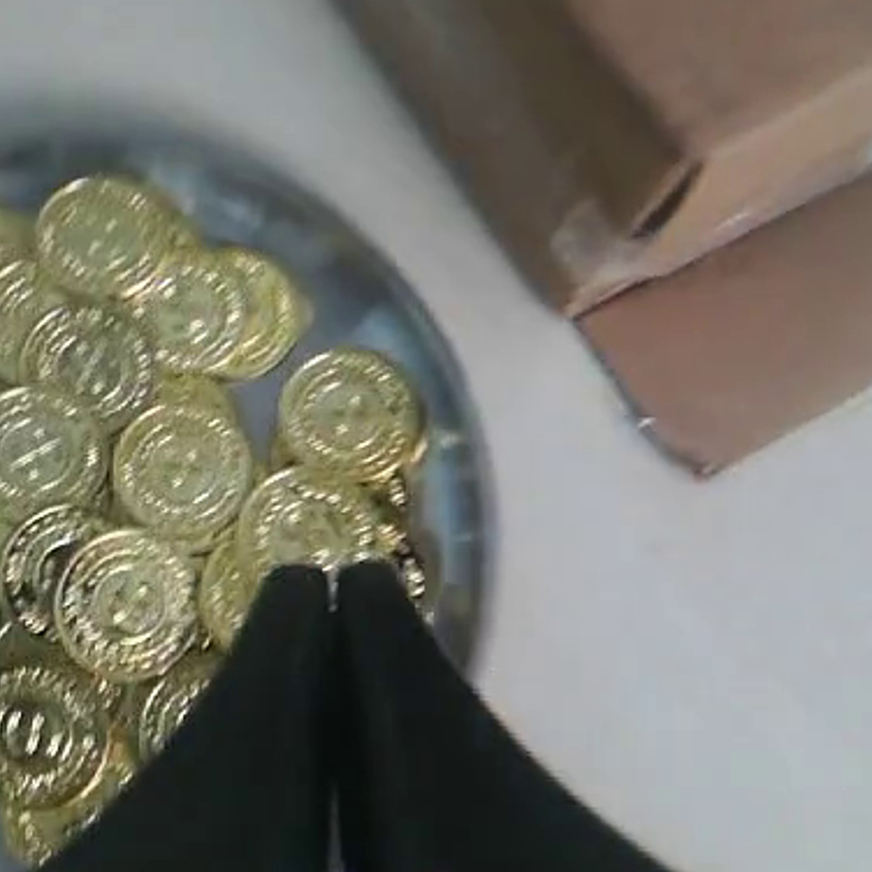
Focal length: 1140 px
**Question:** From the gripper's perspective, how far above or below its aim is the box seen at <659, 31>? Use a full sentence.
**Answer:** In the tool frame, the up-or-down offset from the tool line to the box seen at <659, 31> is 2 inches up.

**Question:** I need the approach-axis distance from the fingertips to the box seen at <659, 31>. Use a full sentence.
**Answer:** Depth-wise, along the approach, the box seen at <659, 31> lies in front of the fingers by 4 inches.

